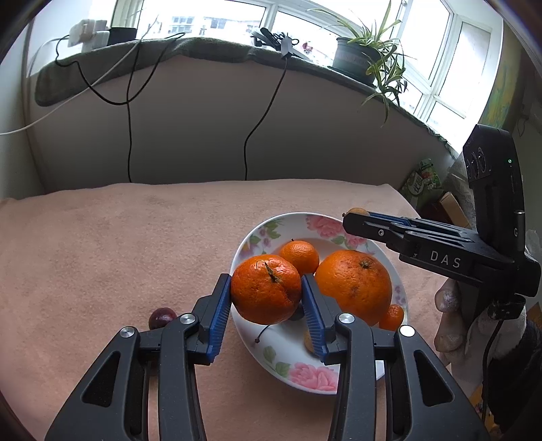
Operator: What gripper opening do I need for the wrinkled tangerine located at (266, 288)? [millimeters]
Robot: 38 mm.
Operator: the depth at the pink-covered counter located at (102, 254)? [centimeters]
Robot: 15.7 cm.
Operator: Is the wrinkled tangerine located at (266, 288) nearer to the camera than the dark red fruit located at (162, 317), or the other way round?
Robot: The wrinkled tangerine.
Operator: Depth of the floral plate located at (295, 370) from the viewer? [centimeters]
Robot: 11.8 cm.
